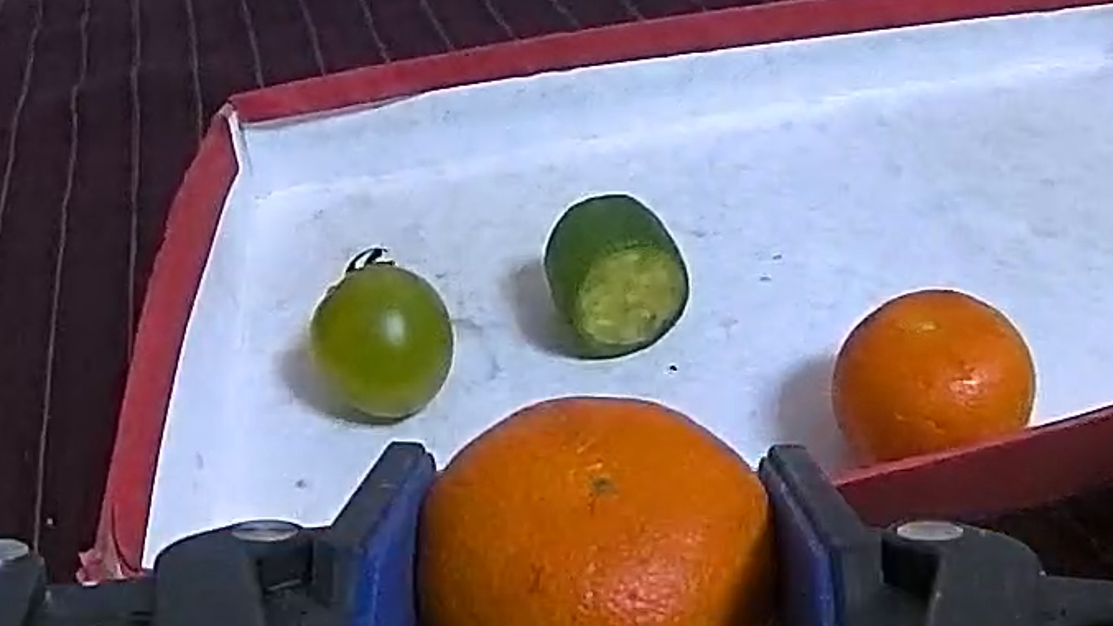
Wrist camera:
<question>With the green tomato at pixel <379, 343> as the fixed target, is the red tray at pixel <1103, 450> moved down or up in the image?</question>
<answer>up</answer>
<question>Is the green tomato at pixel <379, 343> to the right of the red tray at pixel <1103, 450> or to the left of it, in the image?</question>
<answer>left</answer>
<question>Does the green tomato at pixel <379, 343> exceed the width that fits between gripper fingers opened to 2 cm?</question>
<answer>yes</answer>
